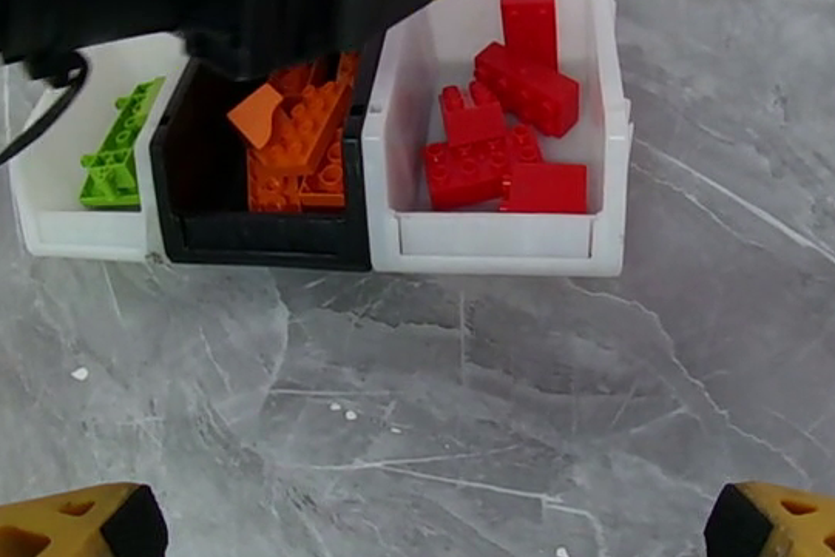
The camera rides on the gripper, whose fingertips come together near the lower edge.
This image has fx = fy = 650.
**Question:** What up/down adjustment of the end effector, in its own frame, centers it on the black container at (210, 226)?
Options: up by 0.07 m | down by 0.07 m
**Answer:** down by 0.07 m

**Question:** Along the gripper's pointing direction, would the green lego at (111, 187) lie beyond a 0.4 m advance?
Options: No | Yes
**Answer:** No

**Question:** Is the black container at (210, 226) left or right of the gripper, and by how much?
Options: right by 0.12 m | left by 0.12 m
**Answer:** left by 0.12 m

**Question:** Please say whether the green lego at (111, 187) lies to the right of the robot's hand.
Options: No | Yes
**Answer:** No

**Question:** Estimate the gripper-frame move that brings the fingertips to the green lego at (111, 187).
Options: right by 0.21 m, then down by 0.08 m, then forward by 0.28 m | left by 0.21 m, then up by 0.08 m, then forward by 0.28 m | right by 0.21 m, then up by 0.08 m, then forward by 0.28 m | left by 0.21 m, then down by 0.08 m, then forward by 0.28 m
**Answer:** left by 0.21 m, then down by 0.08 m, then forward by 0.28 m

